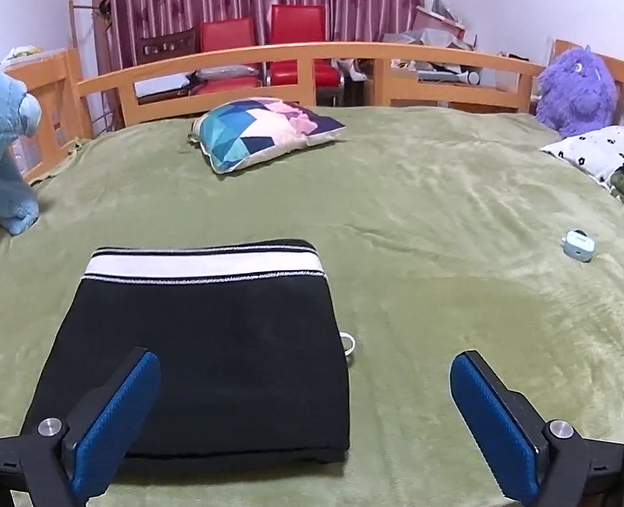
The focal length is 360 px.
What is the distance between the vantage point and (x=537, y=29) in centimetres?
124.7

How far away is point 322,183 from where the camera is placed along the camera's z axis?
28.34 inches

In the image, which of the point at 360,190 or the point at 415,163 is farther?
the point at 415,163

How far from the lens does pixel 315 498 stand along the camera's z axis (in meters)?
0.245

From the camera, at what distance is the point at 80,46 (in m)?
1.917

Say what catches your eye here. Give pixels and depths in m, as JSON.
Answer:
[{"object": "purple plush toy", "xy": [578, 91], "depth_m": 0.921}, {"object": "small pale blue case", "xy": [578, 243], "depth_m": 0.487}, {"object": "green blanket", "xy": [471, 320], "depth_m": 0.399}, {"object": "black pants", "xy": [212, 355], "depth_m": 0.317}]

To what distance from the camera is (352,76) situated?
188.3 cm

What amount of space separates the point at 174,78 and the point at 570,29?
7.029 feet

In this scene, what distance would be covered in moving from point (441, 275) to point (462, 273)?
3.4 cm

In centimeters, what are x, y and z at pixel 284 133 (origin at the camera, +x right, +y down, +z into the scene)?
(-6.6, -28.7, 81.5)

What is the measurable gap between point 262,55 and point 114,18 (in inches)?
71.76

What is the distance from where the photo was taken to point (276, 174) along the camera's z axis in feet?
2.516

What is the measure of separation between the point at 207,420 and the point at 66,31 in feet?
8.472

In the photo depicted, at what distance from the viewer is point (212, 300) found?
36.4 cm

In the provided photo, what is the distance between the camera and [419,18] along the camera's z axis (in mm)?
2049

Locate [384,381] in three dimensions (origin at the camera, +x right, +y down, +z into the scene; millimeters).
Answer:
(74, 130, 339)

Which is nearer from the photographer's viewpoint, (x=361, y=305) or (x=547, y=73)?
(x=361, y=305)

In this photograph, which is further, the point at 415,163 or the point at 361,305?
the point at 415,163
